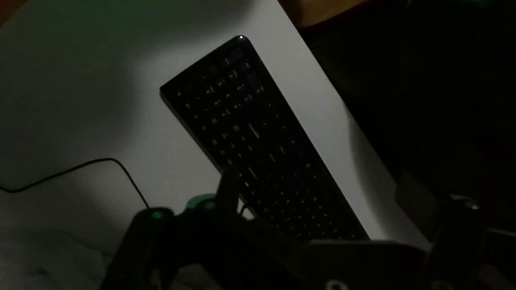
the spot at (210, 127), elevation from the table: 1.8 cm
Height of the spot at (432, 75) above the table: 9.0 cm
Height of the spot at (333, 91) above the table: 0.0 cm
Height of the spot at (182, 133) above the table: 0.0 cm
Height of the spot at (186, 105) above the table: 1.7 cm
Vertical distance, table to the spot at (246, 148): 1.6 cm
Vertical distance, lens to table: 42.3 cm
